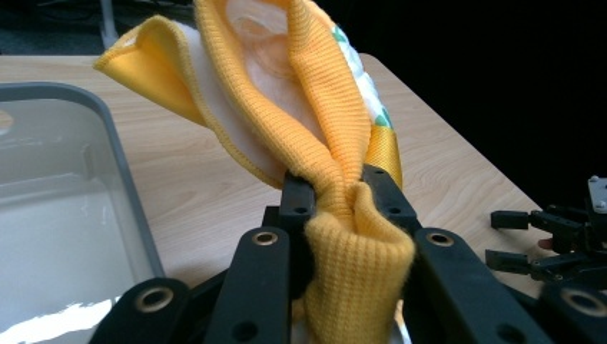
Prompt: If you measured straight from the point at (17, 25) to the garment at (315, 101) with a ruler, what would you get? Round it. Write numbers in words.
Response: one hundred seventy-eight centimetres

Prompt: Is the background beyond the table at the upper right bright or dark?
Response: Very dark, almost black.

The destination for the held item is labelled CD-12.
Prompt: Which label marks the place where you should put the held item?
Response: CD-12

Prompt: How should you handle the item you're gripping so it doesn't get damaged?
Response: Hold it gently and avoid stretching it.

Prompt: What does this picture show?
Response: Black gripper jaws are holding a bunched-up yellow knitted fabric item above a wood-look table, with a pale grey-rimmed bin on the left and another black gripper on the right.

